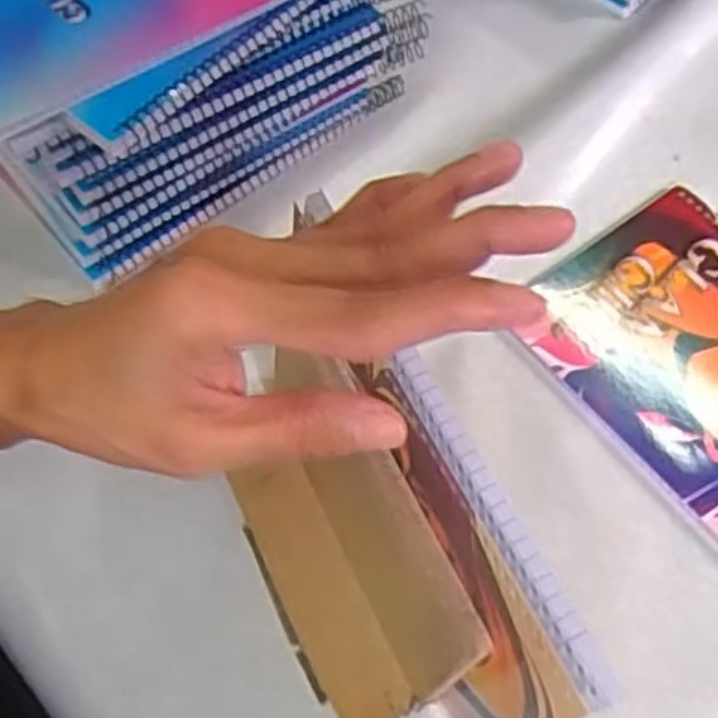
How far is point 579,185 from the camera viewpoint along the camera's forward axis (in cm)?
54.6

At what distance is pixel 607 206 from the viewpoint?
54.4cm

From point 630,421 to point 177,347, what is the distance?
30.8cm

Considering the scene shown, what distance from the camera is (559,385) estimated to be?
48.6cm

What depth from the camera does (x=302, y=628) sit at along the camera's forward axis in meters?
0.41

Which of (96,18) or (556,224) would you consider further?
(96,18)

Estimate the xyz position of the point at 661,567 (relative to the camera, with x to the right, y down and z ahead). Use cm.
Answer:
(14.3, 9.9, 44.4)

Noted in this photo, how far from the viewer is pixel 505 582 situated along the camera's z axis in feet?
0.92

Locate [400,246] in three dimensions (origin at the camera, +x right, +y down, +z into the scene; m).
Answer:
(0.011, -0.030, 0.245)

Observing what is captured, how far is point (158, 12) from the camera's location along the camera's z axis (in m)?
0.45

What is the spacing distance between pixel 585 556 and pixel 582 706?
17.9 cm

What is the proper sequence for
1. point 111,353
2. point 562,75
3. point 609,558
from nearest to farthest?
point 111,353 < point 609,558 < point 562,75

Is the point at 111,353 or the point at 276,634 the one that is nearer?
the point at 111,353

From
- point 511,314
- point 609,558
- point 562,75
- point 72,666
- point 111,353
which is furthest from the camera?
point 562,75

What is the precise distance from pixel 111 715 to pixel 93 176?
0.26m

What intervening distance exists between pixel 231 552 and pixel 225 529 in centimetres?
1.1

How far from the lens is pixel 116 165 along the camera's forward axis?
45.9 cm

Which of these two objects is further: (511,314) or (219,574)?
(219,574)

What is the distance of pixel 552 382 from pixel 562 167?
14.0 cm

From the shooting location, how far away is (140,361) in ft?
0.78

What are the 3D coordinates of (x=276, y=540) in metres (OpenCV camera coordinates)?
(-0.039, 0.086, 0.429)

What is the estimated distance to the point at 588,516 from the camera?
1.482 ft
